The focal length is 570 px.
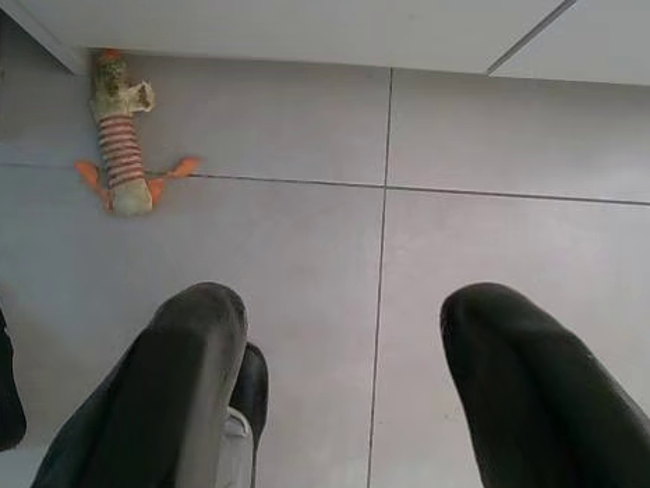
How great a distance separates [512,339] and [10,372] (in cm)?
66.5

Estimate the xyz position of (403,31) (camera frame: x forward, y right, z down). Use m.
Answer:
(0.467, 0.065, -0.175)

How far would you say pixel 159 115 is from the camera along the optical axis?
639 millimetres

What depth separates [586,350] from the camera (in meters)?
0.076

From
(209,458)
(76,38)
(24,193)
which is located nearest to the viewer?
(209,458)

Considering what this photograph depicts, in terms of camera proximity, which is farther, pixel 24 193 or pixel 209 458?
pixel 24 193

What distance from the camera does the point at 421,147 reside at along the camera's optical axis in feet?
2.170

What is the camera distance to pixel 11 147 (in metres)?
0.626

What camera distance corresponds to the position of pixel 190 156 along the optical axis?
642 mm

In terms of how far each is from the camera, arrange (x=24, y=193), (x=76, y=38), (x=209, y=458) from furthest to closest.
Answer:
1. (x=24, y=193)
2. (x=76, y=38)
3. (x=209, y=458)

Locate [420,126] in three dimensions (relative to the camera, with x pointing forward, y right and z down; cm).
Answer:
(66.2, 11.1, -13.7)

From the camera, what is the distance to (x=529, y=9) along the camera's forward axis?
1.360ft

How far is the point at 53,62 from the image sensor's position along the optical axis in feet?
2.067

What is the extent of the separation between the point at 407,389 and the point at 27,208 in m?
0.487

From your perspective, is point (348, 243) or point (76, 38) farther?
point (348, 243)

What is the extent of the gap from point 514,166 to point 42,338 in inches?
22.93

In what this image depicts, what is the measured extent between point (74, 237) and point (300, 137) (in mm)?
285

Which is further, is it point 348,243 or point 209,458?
point 348,243

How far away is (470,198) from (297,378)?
0.955ft

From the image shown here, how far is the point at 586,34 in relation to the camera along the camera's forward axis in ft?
1.488

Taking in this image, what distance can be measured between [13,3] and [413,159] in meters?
0.428

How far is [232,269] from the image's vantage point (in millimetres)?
647

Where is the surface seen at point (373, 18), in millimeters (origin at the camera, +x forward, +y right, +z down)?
(444, 38, -177)
